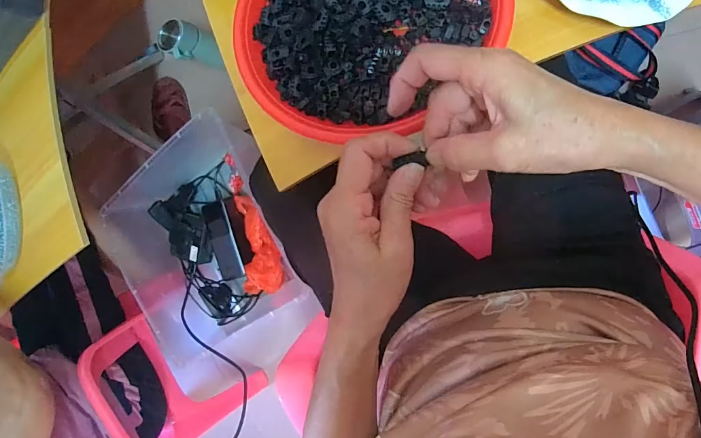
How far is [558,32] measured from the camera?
1.023 feet

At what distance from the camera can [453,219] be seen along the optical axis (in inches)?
21.95

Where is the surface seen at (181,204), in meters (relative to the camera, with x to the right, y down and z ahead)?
(-0.308, -0.029, 0.718)

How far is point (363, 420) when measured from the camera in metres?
0.306

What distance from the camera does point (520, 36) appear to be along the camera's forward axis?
1.077 ft

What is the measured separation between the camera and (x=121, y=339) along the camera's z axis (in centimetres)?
61.5

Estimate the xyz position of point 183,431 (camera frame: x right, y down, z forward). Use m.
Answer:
(-0.375, 0.421, 0.753)

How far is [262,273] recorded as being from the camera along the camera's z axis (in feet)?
2.118

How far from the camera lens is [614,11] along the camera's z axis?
27.7 centimetres

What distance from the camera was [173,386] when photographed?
2.390 feet

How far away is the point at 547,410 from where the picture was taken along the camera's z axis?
0.684ft
